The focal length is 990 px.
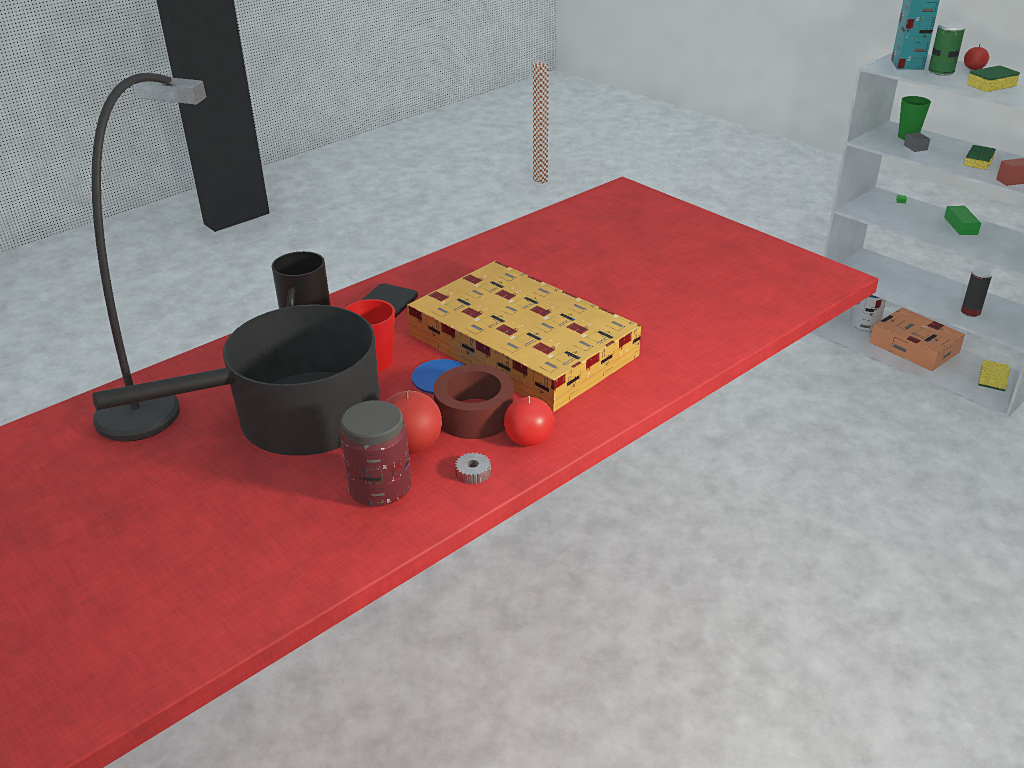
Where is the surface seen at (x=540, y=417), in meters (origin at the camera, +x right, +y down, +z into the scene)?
(0.037, 0.043, 1.282)

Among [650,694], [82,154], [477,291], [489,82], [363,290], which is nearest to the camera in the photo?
[477,291]

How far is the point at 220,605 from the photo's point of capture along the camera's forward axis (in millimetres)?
1094

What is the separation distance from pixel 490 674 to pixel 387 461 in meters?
1.04

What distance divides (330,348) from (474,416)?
26.6 centimetres

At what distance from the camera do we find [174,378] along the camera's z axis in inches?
48.55

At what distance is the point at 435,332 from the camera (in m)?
1.50

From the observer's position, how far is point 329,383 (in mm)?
1256

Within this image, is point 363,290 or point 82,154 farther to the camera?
point 82,154

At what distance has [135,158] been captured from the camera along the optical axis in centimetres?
391.6

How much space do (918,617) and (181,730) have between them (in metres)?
1.58

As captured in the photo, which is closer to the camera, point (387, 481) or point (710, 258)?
point (387, 481)

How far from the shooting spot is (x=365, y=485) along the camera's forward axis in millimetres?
1198

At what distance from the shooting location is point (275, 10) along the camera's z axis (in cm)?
408.1

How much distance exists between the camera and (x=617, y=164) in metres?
4.30

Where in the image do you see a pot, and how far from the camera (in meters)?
[284, 360], 1.435 meters

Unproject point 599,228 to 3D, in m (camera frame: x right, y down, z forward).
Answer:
(0.163, -0.289, 1.845)

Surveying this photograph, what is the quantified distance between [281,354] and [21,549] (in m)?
0.43
